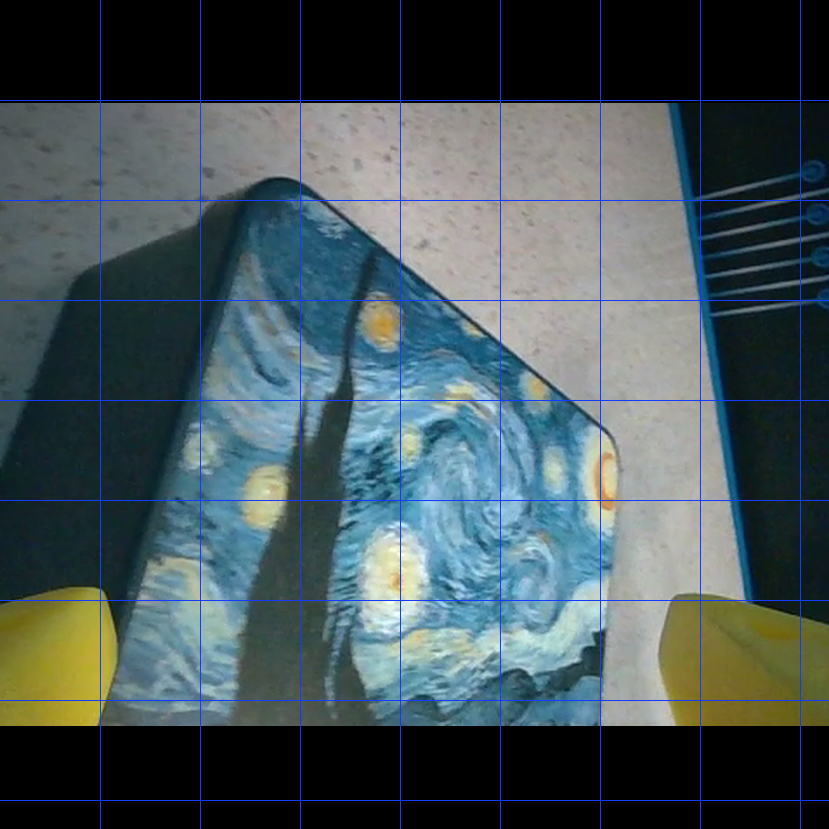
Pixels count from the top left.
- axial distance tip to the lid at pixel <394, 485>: 2 inches
